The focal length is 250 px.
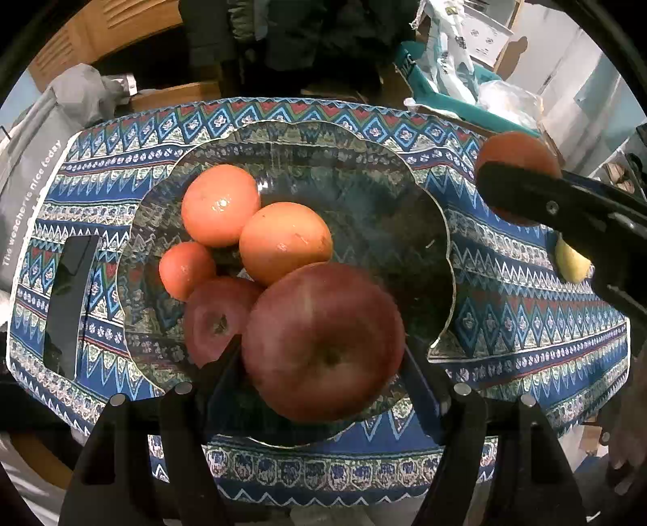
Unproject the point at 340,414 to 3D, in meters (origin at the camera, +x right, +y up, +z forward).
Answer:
(0.007, -0.055, 0.085)

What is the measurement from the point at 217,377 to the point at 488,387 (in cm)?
20.0

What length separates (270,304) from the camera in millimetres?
90

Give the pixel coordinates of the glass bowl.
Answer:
(440, 227)

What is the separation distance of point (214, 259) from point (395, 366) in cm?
15.5

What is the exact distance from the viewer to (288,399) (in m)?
0.083

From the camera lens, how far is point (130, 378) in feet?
0.488

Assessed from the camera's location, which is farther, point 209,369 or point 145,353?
point 145,353

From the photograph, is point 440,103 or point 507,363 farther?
point 440,103

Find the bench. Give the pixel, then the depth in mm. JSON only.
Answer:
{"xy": [525, 324], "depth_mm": 194}

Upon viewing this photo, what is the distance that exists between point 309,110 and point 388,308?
0.246 metres

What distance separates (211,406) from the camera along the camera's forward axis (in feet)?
0.219

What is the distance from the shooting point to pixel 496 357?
0.167 meters

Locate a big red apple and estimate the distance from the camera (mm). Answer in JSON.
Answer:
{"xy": [323, 348], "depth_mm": 83}

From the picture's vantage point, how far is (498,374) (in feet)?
0.536

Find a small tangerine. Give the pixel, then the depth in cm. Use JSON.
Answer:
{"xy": [187, 269], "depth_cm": 15.6}

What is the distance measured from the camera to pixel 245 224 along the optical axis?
157 millimetres

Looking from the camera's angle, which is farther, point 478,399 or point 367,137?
point 367,137

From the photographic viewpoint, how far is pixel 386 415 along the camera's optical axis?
6.31 inches

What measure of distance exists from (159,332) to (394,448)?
0.208 meters

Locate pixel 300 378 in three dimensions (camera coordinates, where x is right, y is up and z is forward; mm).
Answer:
(-7, -37, 82)
